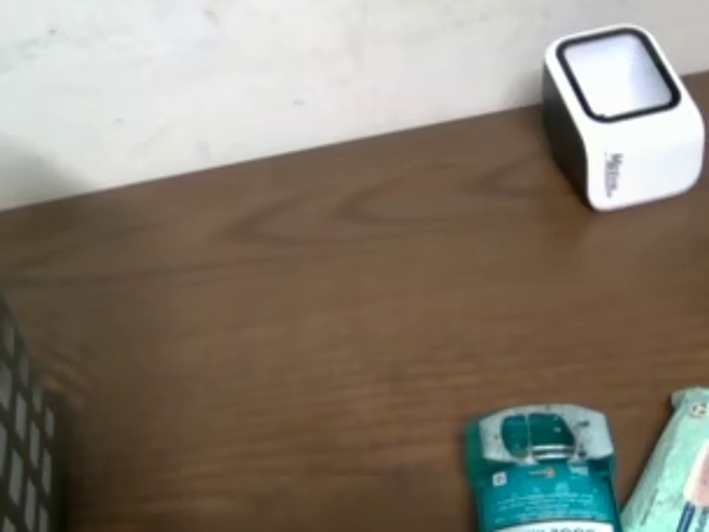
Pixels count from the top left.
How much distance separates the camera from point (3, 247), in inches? About 24.7 inches.
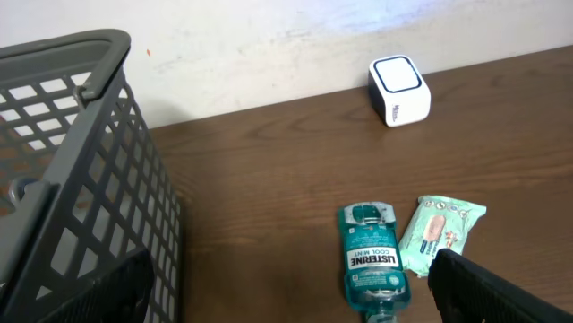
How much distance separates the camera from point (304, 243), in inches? About 16.1 inches.
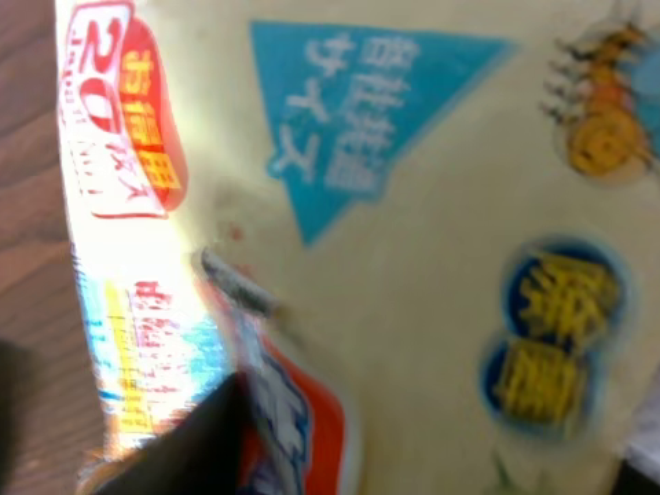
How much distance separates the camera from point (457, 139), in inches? About 2.8 inches.
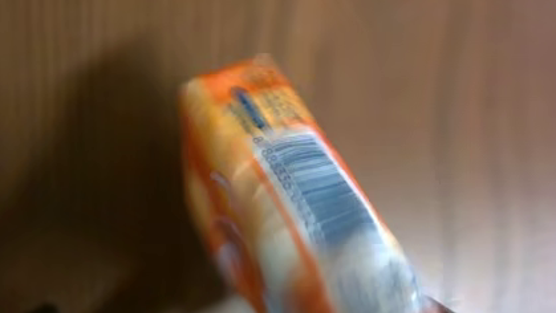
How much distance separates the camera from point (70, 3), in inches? About 5.4 inches.
